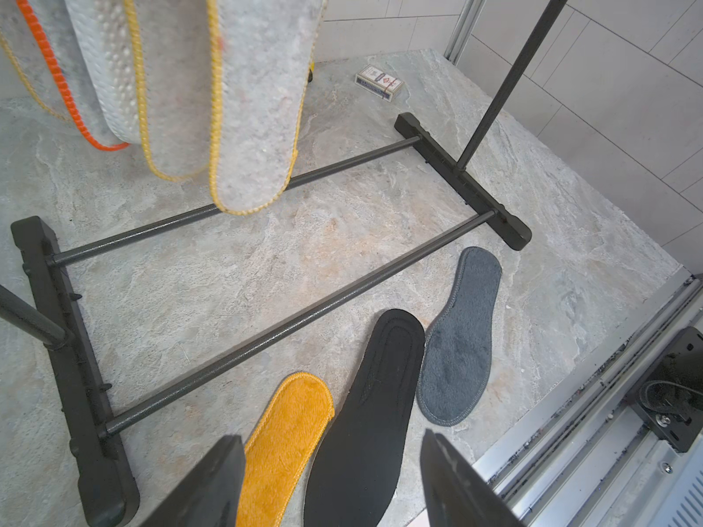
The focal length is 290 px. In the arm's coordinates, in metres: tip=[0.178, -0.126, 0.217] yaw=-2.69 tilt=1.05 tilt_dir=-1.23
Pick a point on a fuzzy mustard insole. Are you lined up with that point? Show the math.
Fuzzy mustard insole: at (283, 442)
Going straight down, the gripper lands at: (293, 465)
Offset right in the image ≈ -0.011 m
Offset up in the image ≈ 0.018 m
Image right, in the arm's axes = (cos(yaw), sin(yaw)) = (cos(-2.69), sin(-2.69)) = (-0.900, -0.436)
Image up, in the arm's axes = (-sin(yaw), cos(yaw)) = (0.436, -0.900)
Move = offset right × image right + offset up × image up = -0.011 × (-0.900, -0.436) + 0.018 × (0.436, -0.900) = (0.018, -0.011) m
New position = tip + move = (0.178, -0.126) + (0.018, -0.011) = (0.196, -0.137) m
Distance to move = √(0.018² + (-0.011)²) = 0.021 m
Lined up (within 0.02 m)? 0.021 ≥ 0.02, so no
